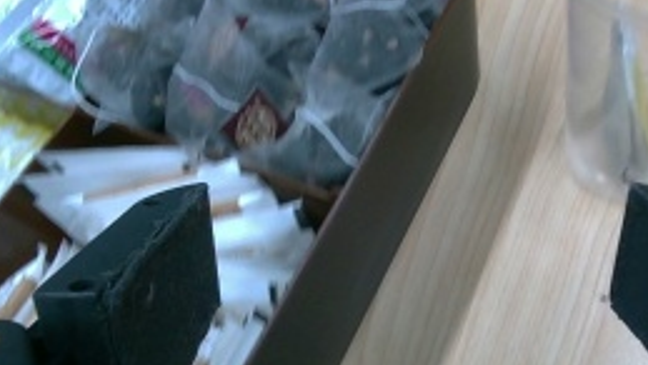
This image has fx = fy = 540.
From the lens, the surface at x=256, y=141 is about 0.179 m away.
The surface at x=596, y=331 has a depth from the camera of 0.169 m.
Of the surface at x=634, y=296 and the surface at x=549, y=313, the camera is closer to the surface at x=634, y=296.
The distance between the camera and the surface at x=306, y=126 comes out to 0.173 m.
By my estimate, the surface at x=381, y=153 is 0.162 m from the camera.
From the viewpoint of this photo, the surface at x=261, y=176 is 0.175 m away.
